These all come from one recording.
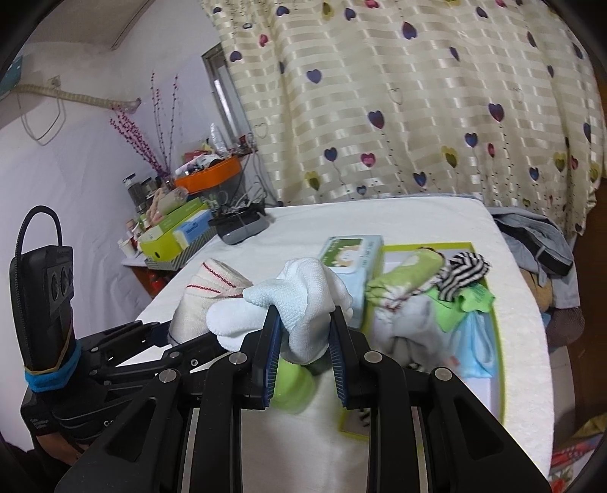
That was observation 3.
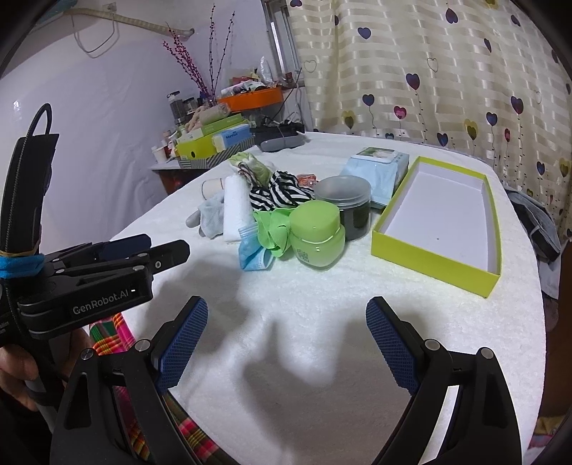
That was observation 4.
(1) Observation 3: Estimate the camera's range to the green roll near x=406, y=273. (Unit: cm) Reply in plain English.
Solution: 24.5 cm, roughly.
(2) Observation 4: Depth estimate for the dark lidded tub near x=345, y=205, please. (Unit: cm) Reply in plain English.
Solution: It's 23.1 cm away.
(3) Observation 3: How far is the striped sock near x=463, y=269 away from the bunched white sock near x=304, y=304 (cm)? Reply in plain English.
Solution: 24.0 cm or so.
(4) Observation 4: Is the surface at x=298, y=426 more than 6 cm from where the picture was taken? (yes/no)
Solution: Yes.
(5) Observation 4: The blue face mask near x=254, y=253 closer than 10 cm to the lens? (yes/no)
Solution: No.
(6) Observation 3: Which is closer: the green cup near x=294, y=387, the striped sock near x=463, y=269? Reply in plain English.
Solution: The closer one is the green cup.
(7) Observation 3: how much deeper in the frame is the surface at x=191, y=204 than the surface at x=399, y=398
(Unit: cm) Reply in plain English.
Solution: Approximately 70.9 cm.
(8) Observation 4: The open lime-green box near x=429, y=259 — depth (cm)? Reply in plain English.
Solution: I'd say 18.3 cm.
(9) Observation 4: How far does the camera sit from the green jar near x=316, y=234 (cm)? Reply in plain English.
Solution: Roughly 20.7 cm.
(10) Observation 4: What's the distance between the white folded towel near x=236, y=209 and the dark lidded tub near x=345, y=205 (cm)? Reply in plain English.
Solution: roughly 15.0 cm
